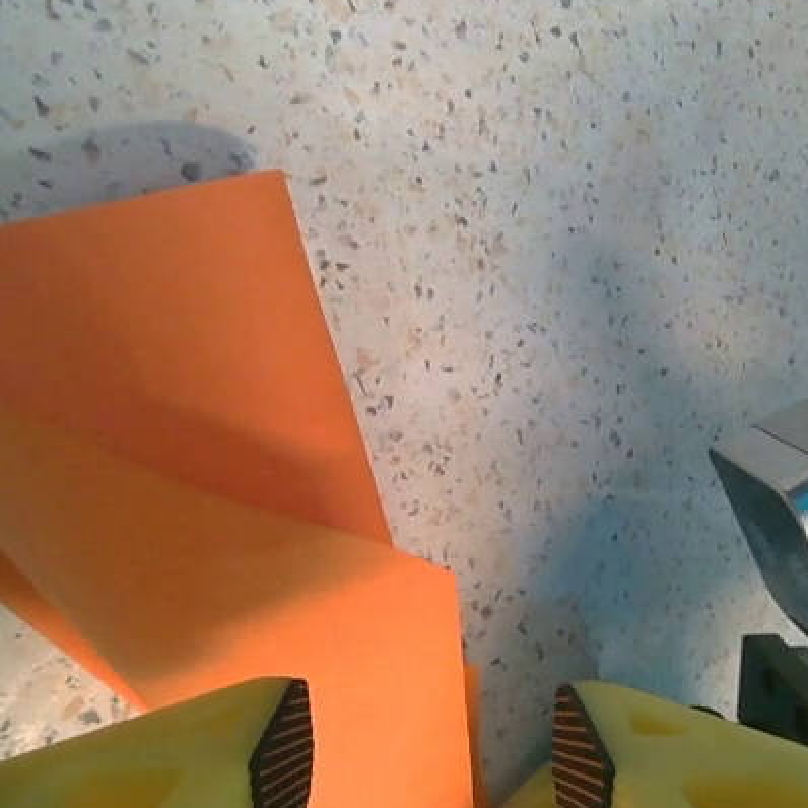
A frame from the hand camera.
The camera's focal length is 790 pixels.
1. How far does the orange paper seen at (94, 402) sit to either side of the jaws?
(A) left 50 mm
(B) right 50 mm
A
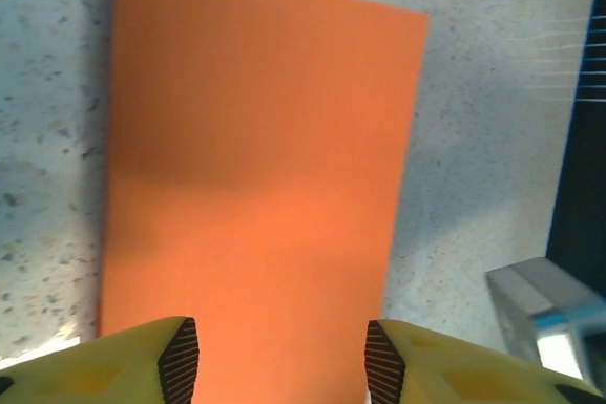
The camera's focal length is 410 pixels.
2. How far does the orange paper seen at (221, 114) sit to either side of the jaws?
Left 19 mm
